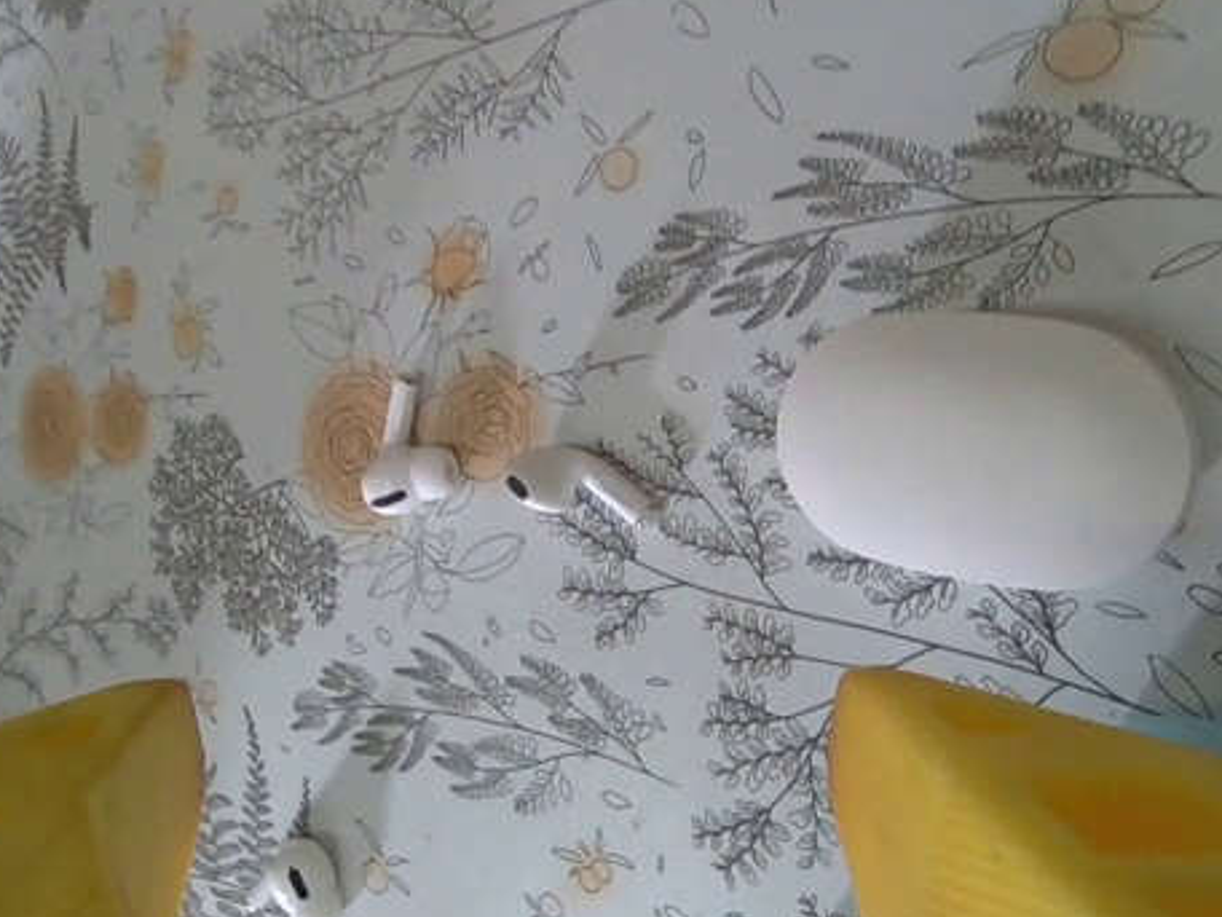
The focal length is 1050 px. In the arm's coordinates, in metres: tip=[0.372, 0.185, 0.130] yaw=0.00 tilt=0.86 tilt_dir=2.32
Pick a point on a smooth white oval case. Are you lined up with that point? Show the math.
Smooth white oval case: pixel (992, 449)
Spot straight below the gripper: (916, 604)
Offset right in the picture ≈ 0.021 m
Offset up in the picture ≈ 0.026 m
Picture right, in the arm's axes = (cos(yaw), sin(yaw)) = (cos(0.00), sin(0.00)) = (1.000, 0.000)
Picture up, in the arm's axes = (-sin(yaw), cos(yaw)) = (0.000, 1.000)
Move = offset right · picture right + offset up · picture up = 0.021 · (1.000, 0.000) + 0.026 · (0.000, 1.000) = (0.021, 0.026) m
Goal = tip + move = (0.372, 0.185) + (0.021, 0.026) = (0.393, 0.211) m
Length of the move = √(0.021² + 0.026²) = 0.033 m
Lined up (within 0.02 m)? 0.033 ≥ 0.02, so no
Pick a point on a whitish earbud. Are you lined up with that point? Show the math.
Whitish earbud: pixel (296, 880)
Spot straight below the gripper: (916, 604)
Offset right in the picture ≈ -0.149 m
Offset up in the picture ≈ -0.072 m
Picture right, in the arm's axes = (cos(yaw), sin(yaw)) = (cos(0.00), sin(0.00)) = (1.000, 0.000)
Picture up, in the arm's axes = (-sin(yaw), cos(yaw)) = (0.000, 1.000)
Move = offset right · picture right + offset up · picture up = -0.149 · (1.000, 0.000) + (-0.072) · (0.000, 1.000) = (-0.149, -0.072) m
Goal = tip + move = (0.372, 0.185) + (-0.149, -0.072) = (0.223, 0.113) m
Length of the move = √((-0.149)² + (-0.072)²) = 0.165 m
Lined up (within 0.02 m)? 0.165 ≥ 0.02, so no
